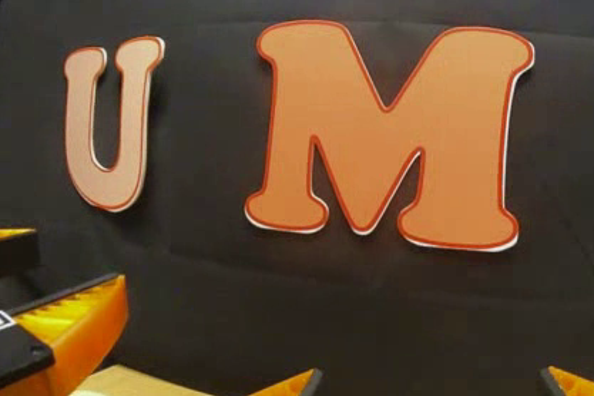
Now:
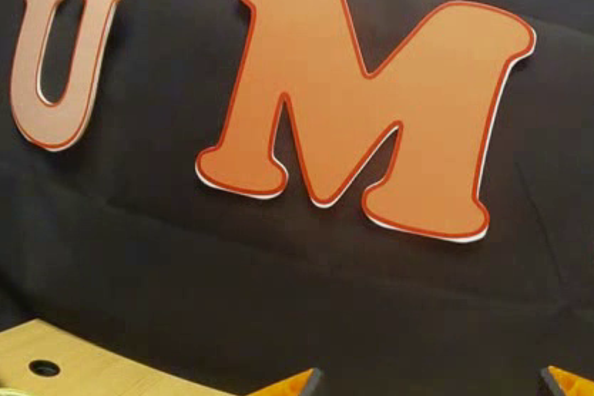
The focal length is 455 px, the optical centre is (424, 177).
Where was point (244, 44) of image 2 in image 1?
[270, 96]
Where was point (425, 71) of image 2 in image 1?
[436, 98]
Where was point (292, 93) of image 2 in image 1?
[320, 134]
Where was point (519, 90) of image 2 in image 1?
[527, 101]
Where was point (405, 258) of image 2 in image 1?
[446, 272]
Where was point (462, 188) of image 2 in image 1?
[488, 201]
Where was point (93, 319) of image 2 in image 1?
[168, 359]
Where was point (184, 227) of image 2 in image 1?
[243, 264]
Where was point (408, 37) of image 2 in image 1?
[416, 68]
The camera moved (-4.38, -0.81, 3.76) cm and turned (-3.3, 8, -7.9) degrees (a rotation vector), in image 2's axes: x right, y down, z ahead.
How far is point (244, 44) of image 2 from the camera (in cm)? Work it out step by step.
In image 1: (270, 96)
Lens distortion: too large to triangulate
Estimated depth ≈ 49.5 cm
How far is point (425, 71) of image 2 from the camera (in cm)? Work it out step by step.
In image 1: (436, 98)
Lens distortion: too large to triangulate
Estimated depth ≈ 50.3 cm
